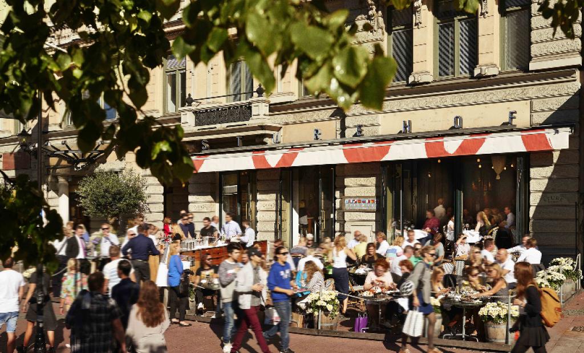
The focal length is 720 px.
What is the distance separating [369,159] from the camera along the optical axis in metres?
22.1

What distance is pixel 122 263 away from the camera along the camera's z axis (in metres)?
10.4

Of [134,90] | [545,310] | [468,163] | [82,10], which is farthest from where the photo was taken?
[468,163]

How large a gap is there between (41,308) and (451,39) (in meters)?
15.0

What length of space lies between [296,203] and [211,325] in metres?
11.7

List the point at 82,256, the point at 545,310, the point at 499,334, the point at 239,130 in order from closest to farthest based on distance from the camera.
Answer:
the point at 545,310 < the point at 499,334 < the point at 82,256 < the point at 239,130

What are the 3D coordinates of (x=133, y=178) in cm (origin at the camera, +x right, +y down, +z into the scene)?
(-666, 8, 3022)

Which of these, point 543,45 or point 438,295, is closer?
point 438,295

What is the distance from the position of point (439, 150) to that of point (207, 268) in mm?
7882

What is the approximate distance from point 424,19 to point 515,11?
9.11ft

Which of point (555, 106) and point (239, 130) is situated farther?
point (239, 130)

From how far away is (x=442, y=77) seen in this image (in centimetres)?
2214

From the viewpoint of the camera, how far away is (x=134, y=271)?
1573 centimetres

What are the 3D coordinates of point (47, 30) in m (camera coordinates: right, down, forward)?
(-1.82, -1.09, 5.37)

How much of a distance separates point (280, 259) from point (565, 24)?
19.8 ft

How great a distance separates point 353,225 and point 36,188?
725 inches

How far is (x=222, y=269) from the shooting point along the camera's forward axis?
11898 mm

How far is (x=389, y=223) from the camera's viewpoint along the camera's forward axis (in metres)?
22.8

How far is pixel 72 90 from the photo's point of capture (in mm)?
5098

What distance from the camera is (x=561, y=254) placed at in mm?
19438

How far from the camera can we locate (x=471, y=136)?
2008 cm

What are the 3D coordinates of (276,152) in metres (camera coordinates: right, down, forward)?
(-0.51, -0.80, 24.38)
